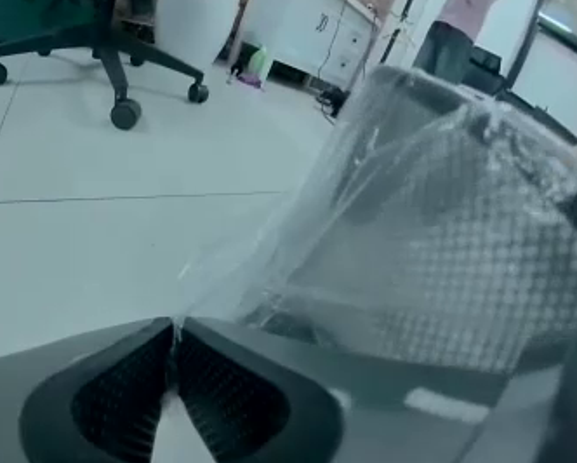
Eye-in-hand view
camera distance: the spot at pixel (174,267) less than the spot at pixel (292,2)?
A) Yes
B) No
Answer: A)
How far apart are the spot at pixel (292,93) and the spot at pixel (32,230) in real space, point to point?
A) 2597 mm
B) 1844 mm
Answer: B)
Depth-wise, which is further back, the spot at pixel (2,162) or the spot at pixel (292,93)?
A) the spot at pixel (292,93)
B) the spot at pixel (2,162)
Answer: A)
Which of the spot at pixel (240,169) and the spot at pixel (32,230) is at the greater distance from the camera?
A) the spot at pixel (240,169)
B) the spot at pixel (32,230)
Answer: A)
